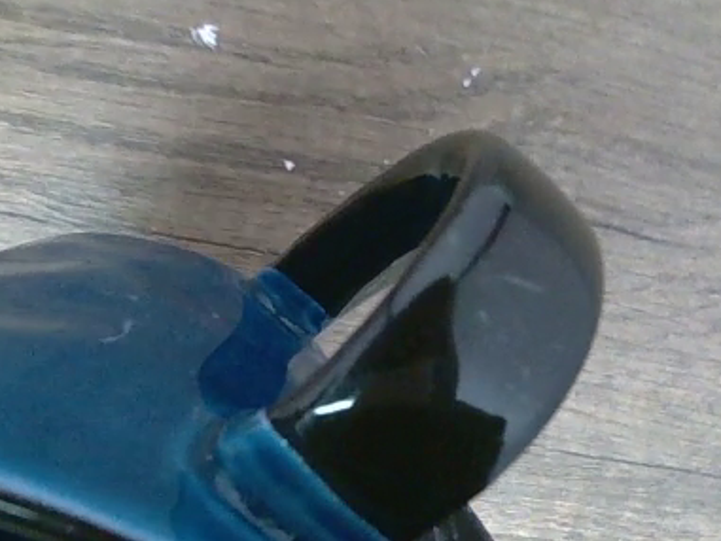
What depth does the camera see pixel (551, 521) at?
about 194 mm
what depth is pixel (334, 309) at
about 100 mm
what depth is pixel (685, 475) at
about 192 mm
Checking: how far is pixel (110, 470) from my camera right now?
about 51 mm
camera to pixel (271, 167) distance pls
about 176 mm
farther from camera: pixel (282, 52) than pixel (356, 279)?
yep
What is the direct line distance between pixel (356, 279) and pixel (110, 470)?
about 49 mm
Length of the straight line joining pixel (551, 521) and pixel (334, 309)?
about 124 mm
